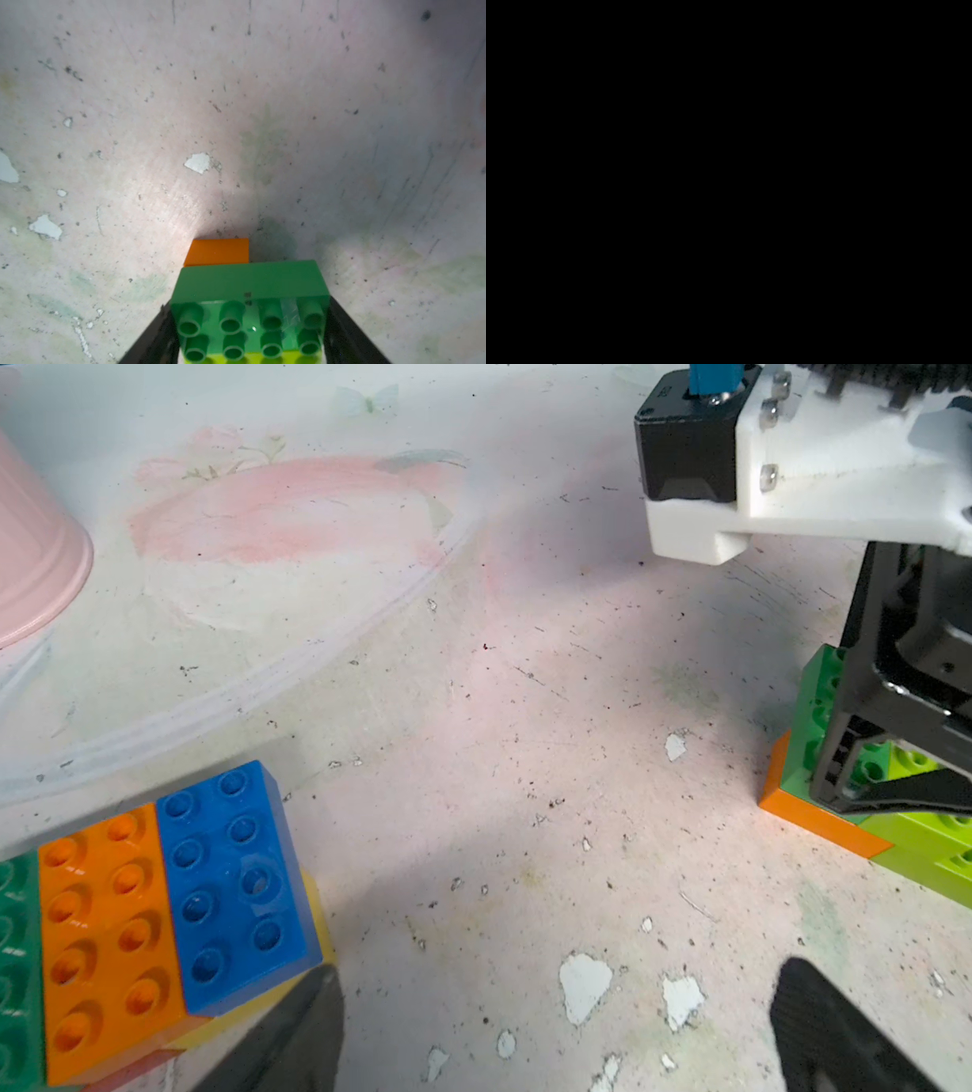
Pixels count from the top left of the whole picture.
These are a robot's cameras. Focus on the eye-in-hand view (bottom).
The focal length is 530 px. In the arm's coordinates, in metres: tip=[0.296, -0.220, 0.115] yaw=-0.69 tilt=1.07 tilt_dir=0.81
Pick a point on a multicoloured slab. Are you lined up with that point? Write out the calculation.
Multicoloured slab: at (103, 921)
Going straight down, the gripper lands at: (523, 1009)
Offset right in the image ≈ -0.125 m
Offset up in the image ≈ 0.019 m
Image right, in the arm's axes = (cos(yaw), sin(yaw)) = (cos(-0.69), sin(-0.69)) = (0.771, -0.637)
Image up, in the arm's axes = (-sin(yaw), cos(yaw)) = (0.637, 0.771)
Move = offset right * image right + offset up * image up = -0.125 * (0.771, -0.637) + 0.019 * (0.637, 0.771) = (-0.084, 0.094) m
Goal = tip + move = (0.296, -0.220) + (-0.084, 0.094) = (0.212, -0.126) m
Distance to move = sqrt((-0.084)^2 + 0.094^2) = 0.126 m
Lined up (within 0.02 m)? 0.126 >= 0.02, so no
